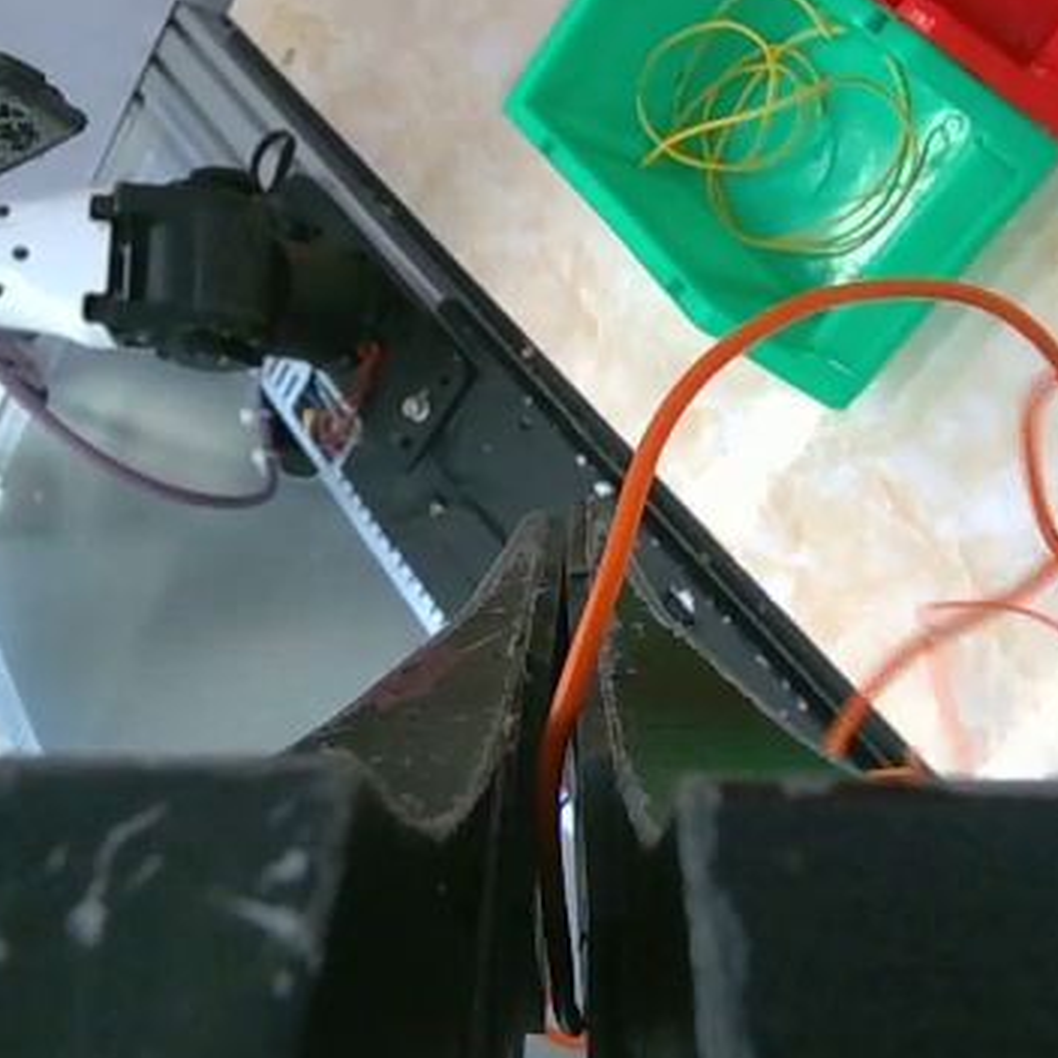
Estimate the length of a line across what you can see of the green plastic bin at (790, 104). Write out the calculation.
True size: about 11.8 cm
Opposite edges: (658, 279), (869, 2)
Size in pixels = sqrt((869 - 658)^2 + (279 - 2)^2) = 348 px
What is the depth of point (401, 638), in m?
0.60
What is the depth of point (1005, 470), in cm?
42.0
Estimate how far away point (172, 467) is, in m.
0.75
